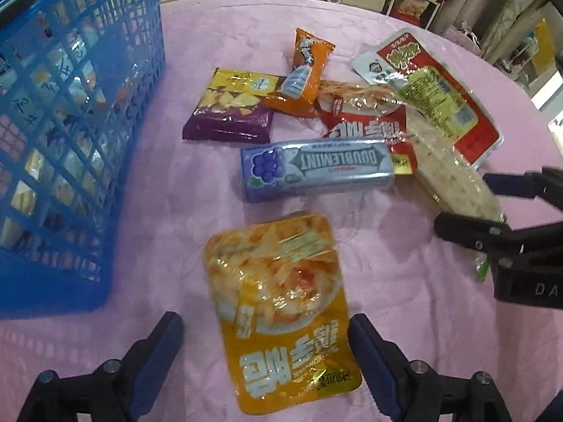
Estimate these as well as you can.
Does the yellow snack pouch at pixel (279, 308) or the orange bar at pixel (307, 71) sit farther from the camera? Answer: the orange bar
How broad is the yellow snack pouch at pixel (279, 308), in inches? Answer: around 2.3 in
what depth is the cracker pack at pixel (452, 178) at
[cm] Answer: around 12.7 cm
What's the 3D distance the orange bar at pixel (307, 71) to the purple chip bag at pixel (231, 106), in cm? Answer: around 5.7 cm
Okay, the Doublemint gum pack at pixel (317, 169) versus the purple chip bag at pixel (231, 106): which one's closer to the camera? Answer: the Doublemint gum pack
